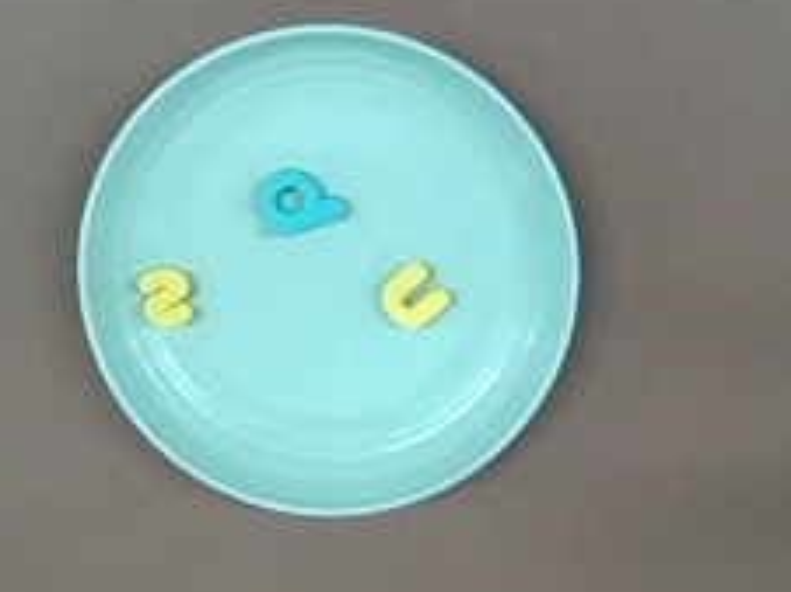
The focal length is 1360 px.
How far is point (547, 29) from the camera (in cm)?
54.2
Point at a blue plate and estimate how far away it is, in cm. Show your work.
Position in the image: (327, 380)
Endpoints: (78, 269), (575, 269)
Size in the image = 575 − 78 = 497 px
Actual size ≈ 19.9 cm
Distance = focal length × actual size ÷ size in the image = 1360 × 19.9 ÷ 497 = 54.5 cm
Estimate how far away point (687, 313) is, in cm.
56.8
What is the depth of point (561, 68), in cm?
54.6
